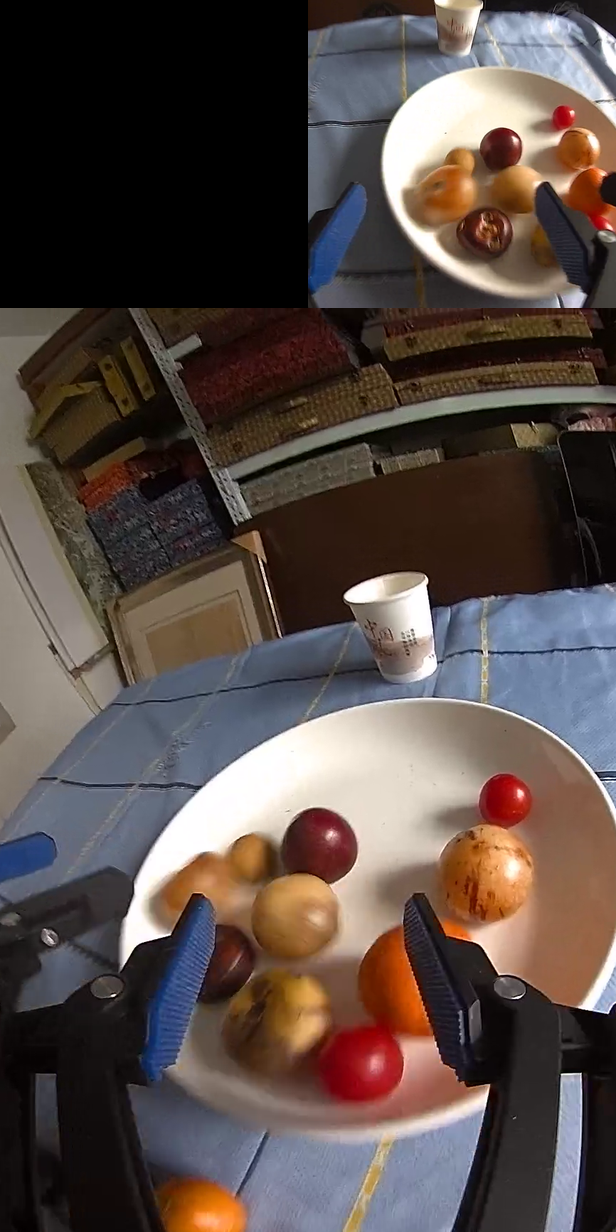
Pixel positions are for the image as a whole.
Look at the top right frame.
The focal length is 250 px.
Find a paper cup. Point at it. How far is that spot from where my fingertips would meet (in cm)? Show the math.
Where the fingertips would meet: at (448, 185), depth ~ 13.1 cm
Paper cup: at (457, 24), depth ~ 34.2 cm
Forward = object depth - fingertip depth = 34.2 - 13.1 = 21.1 cm
Right of the fingertips ~ 1.3 cm
Down from the fingertips ~ -17.4 cm
Straight-line distance = sqrt(forward**2 + right**2 + down**2) = sqrt(21.1**2 + 1.3**2 + (-17.4)**2) = 27.4 cm
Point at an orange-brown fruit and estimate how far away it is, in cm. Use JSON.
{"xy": [448, 193], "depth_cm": 17.8}
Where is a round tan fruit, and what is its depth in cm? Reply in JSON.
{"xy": [515, 187], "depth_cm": 18.7}
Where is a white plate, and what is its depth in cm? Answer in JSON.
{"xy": [472, 104], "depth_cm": 28.9}
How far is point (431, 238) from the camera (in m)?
0.164
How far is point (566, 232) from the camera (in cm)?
7.9
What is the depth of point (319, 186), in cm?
21.1
